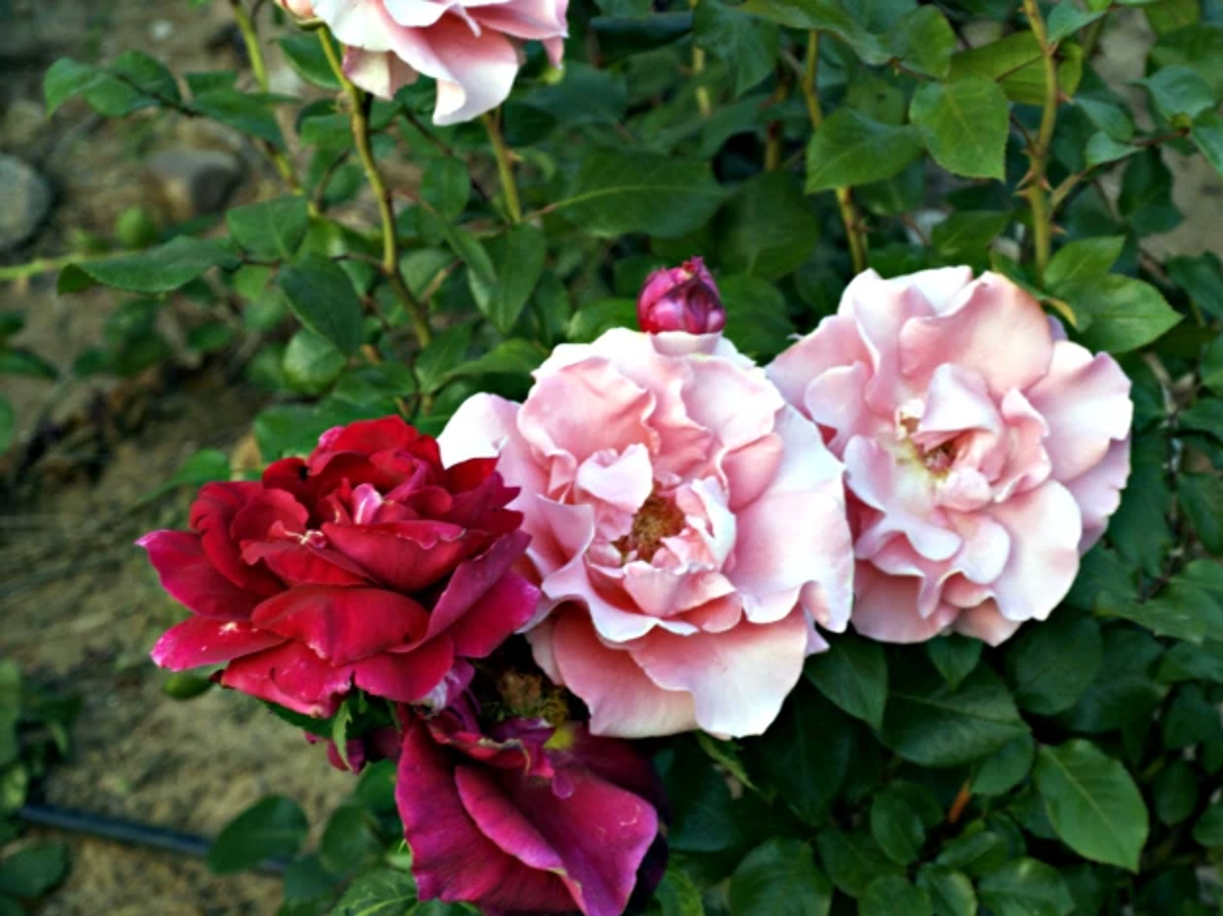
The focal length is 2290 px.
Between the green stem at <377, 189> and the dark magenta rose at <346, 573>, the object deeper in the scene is the green stem.
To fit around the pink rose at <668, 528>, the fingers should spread 11.2 centimeters.
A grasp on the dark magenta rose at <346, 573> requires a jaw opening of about 8.5 centimeters.
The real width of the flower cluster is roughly 26.4 centimeters.
